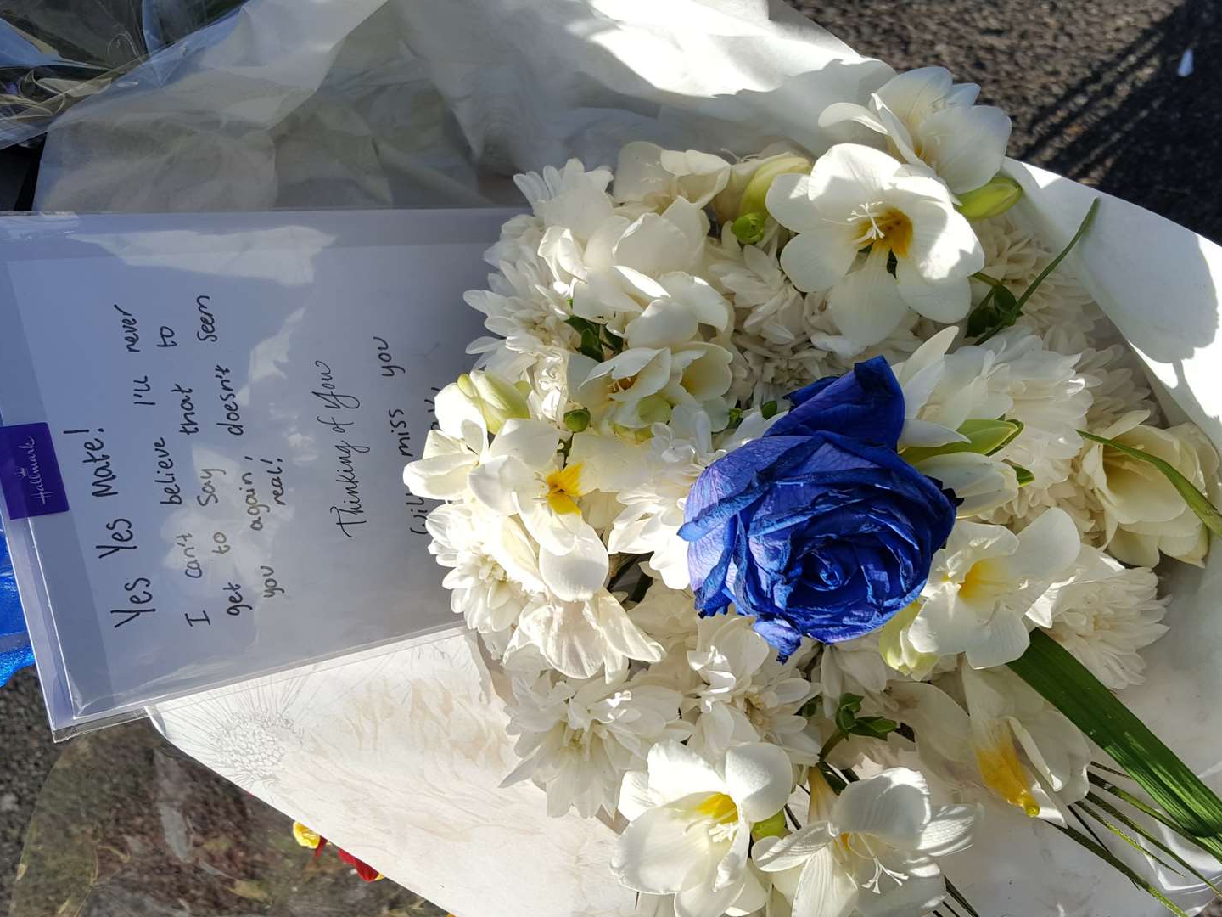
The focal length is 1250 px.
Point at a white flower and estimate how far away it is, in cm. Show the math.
Position in the image: (877, 230)
Edge pixels: (780, 177), (971, 306)
Apparent span = sqrt((971 - 780)^2 + (306 - 177)^2) = 230 px
Actual span ≈ 6.0 cm
Depth = focal length * actual span / apparent span = 1250 * 6.0 / 230 = 32.6 cm
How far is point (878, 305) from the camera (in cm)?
33.0
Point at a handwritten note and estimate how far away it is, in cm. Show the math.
Position in the image: (210, 431)
Edge pixels: (48, 700), (351, 216)
Apparent span = sqrt((351 - 48)^2 + (700 - 216)^2) = 571 px
Actual span ≈ 15.8 cm
Depth = focal length * actual span / apparent span = 1250 * 15.8 / 571 = 34.6 cm
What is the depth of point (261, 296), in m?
0.356
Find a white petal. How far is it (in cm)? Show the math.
Position in the image: (663, 852)
Edge pixels: (610, 863), (711, 844)
Apparent span = sqrt((711 - 610)^2 + (863 - 844)^2) = 103 px
Actual span ≈ 2.5 cm
Depth = focal length * actual span / apparent span = 1250 * 2.5 / 103 = 30.3 cm
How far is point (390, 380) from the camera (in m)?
0.379
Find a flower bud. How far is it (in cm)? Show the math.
Position in the image: (755, 187)
Edge pixels: (718, 217), (801, 154)
Apparent span = sqrt((801 - 718)^2 + (217 - 154)^2) = 104 px
Actual span ≈ 2.9 cm
Depth = focal length * actual span / apparent span = 1250 * 2.9 / 104 = 34.9 cm
